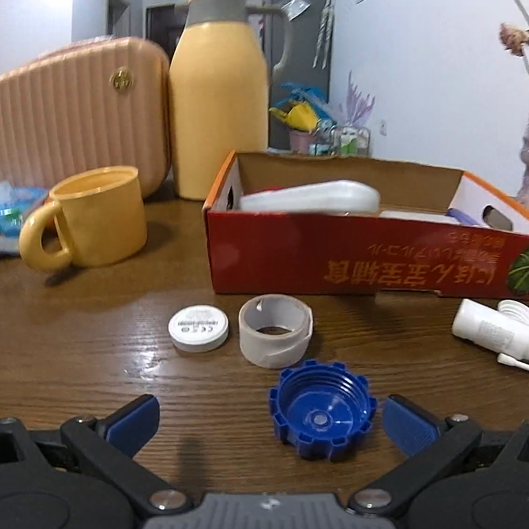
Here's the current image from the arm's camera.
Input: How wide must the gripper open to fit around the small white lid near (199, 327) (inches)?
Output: around 1.6 inches
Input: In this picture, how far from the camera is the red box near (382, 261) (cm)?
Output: around 25.3 centimetres
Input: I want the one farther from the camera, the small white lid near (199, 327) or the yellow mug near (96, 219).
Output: the yellow mug
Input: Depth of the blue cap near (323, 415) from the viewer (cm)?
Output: around 17.7 centimetres
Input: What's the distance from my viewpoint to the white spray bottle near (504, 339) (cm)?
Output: around 20.6 centimetres
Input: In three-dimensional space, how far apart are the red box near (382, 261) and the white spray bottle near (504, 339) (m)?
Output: around 0.109 metres
